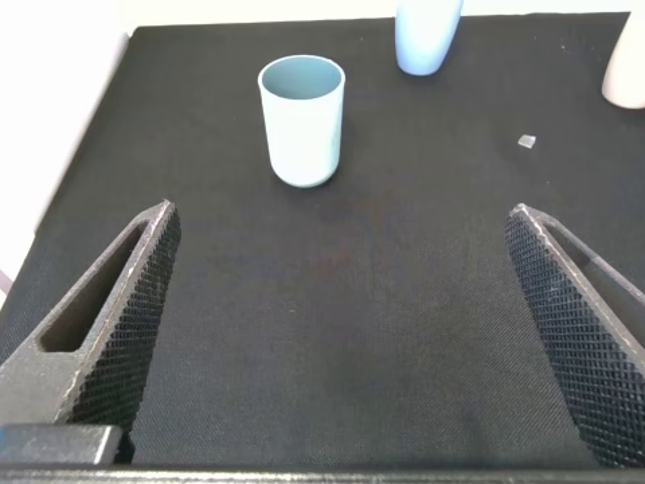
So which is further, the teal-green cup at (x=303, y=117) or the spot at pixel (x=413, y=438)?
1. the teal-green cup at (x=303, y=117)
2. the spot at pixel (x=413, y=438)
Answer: 1. the teal-green cup at (x=303, y=117)
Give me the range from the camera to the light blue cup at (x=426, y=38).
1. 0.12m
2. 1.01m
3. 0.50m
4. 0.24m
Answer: 3. 0.50m
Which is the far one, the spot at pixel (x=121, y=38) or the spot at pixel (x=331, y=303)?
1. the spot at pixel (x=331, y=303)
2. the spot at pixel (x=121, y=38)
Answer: 2. the spot at pixel (x=121, y=38)
